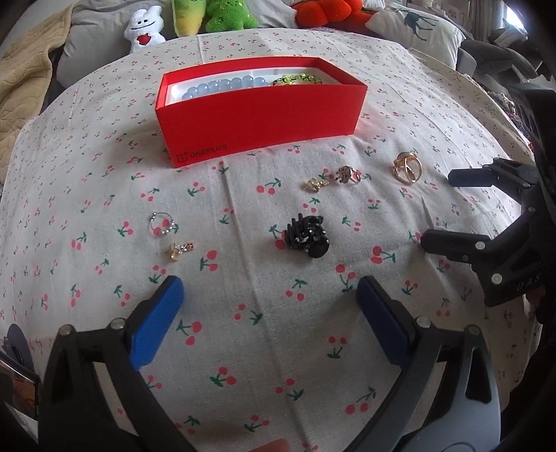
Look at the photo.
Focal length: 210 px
Need depth of the surface at 159,229 from the camera. I need it in millimetres.
Roughly 129 millimetres
How far off is the surface at 173,344 from the surface at 385,266, in millimetres?
Roughly 128 millimetres
Looking at this photo, is the surface at 369,63 farther from the camera than the surface at 260,347? Answer yes or no.
Yes
What's the depth to the surface at 173,344, in millimetres?
Roughly 89 millimetres
Verify: the surface at 177,147 has smaller depth from the camera than the surface at 385,266. Answer yes or no.
No
